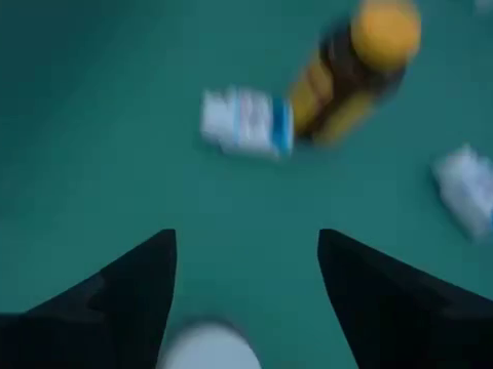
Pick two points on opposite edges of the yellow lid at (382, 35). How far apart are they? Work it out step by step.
Real size ≈ 4.6 cm
Edges: (351, 35), (420, 35)
Size in the image = 420 − 351 = 69 px
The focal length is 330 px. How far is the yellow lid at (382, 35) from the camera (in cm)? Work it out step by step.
Distance from the camera = focal length × real size ÷ size in the image = 330 × 4.6 ÷ 69 = 22.0 cm
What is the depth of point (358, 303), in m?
0.081
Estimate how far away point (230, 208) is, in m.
0.310
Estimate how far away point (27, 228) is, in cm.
27.2
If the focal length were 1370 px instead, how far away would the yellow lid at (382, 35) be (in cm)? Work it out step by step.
Distance from the camera = focal length × real size ÷ size in the image = 1370 × 4.6 ÷ 69 = 91.3 cm
